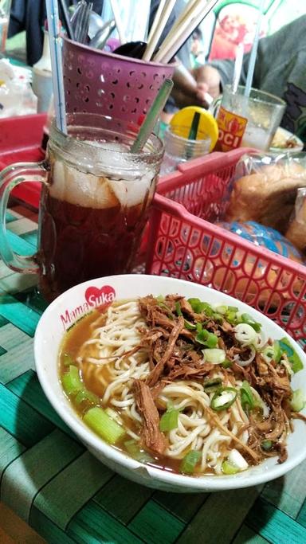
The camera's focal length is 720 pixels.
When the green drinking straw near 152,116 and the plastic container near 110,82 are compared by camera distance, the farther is the plastic container.
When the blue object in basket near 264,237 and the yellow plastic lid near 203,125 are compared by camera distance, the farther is the yellow plastic lid.
